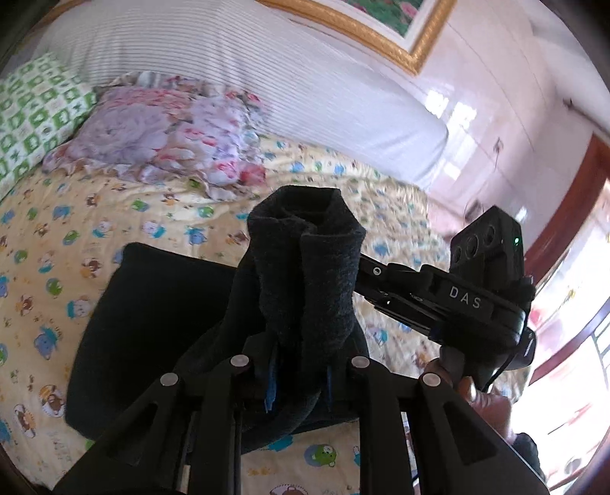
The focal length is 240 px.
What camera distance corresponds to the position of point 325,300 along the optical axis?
79 mm

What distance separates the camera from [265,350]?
0.086 m

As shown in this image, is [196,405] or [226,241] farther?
[226,241]

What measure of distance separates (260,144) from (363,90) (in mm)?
359

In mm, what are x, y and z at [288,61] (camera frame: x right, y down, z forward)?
(-29, -477, 436)

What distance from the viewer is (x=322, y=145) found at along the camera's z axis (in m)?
0.603

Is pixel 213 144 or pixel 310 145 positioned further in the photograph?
pixel 310 145

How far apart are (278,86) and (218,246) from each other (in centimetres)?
44.9

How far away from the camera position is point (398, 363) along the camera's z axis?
0.811 feet

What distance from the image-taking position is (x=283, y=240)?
0.264 feet

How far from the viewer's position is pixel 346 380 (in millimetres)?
74

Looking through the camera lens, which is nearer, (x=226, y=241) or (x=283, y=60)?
(x=226, y=241)

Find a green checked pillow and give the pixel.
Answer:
(34, 118)

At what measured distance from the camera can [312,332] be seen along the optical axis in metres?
0.083

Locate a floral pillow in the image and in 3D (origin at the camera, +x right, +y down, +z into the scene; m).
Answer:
[160,141], at (-0.245, -0.201, 0.326)

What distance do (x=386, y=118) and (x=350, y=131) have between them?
0.459 ft

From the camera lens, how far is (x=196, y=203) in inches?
13.12

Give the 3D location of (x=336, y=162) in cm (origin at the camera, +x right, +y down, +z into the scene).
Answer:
(10.0, -25.3, 60.1)

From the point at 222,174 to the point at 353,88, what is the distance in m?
0.458
